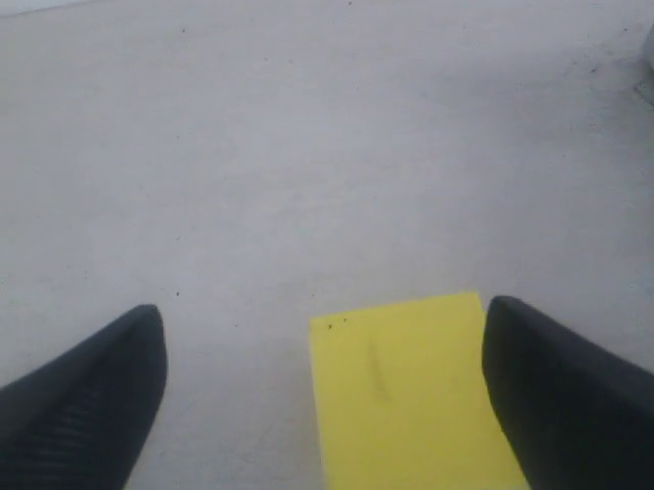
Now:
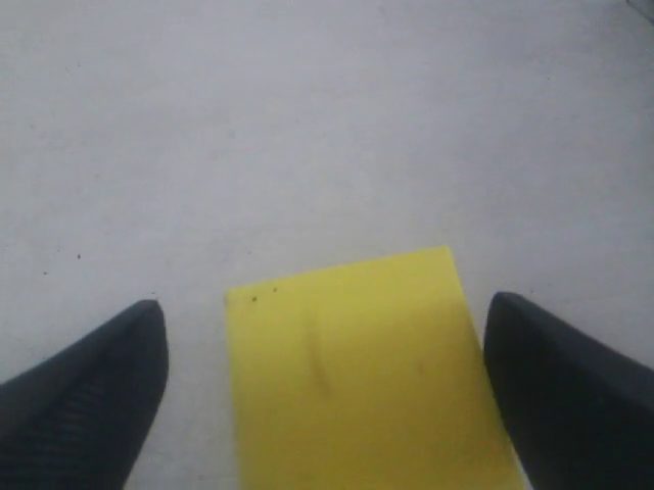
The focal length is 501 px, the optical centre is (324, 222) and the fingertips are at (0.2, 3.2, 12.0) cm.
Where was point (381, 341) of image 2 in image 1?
[426, 362]
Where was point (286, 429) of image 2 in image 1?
[356, 425]
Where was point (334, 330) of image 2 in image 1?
[391, 352]
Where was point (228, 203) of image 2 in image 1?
[298, 253]
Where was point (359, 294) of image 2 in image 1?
[409, 326]
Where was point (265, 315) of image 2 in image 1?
[338, 340]
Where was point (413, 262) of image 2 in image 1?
[450, 303]
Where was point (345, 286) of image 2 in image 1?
[399, 319]
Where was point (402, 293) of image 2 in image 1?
[442, 326]
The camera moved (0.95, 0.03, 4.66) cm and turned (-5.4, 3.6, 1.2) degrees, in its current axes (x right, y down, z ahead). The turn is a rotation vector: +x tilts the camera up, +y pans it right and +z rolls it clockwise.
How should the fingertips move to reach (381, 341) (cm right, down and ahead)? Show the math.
Match in image 1: (426, 362)
Lens distortion: small
With the camera's turn undone = (426, 362) rotated by (5.4, -3.6, -1.2) degrees = (394, 309)
Shift in y = 309 - 341 = -32 px
Pixels from centre = 309 - 222 = 87 px
Depth = (focal length · move down - pixels from centre · move ahead) / shift = (501 · 0.03 - 87 · 4.66) / (-32) = (15.03 - 405.42) / (-32) = -390.39 / (-32) = 12.2 cm
Right of the camera = (x - centre x) · depth / focal length = (381 - 324) · 12.2 / 501 = 1.4 cm
Down from the camera = (y - centre y) · depth / focal length = (341 - 222) · 12.2 / 501 = 2.9 cm
From the fingertips = (right, down, depth) - fingertips = (1.4, 2.9, 12.2) - (0.2, 3.2, 12.0) = (1.2, -0.3, 0.2) cm
Between the fingers? yes
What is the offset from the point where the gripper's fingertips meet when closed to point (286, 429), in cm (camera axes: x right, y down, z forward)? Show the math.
Match in image 1: (356, 425)
Lens distortion: small
With the camera's turn undone = (356, 425) rotated by (5.4, -3.6, -1.2) degrees = (328, 371)
Shift in y = 371 - 429 = -58 px
Pixels from centre = 371 - 222 = 149 px
Depth = (focal length · move down - pixels from centre · move ahead) / shift = (501 · 0.03 - 149 · 4.66) / (-58) = (15.03 - 694.34) / (-58) = -679.31 / (-58) = 11.7 cm
Right of the camera = (x - centre x) · depth / focal length = (286 - 324) · 11.7 / 501 = -0.9 cm
Down from the camera = (y - centre y) · depth / focal length = (429 - 222) · 11.7 / 501 = 4.8 cm
From the fingertips = (right, down, depth) - fingertips = (-0.9, 4.8, 11.7) - (0.2, 3.2, 12.0) = (-1.1, 1.6, -0.3) cm
Between the fingers? maybe
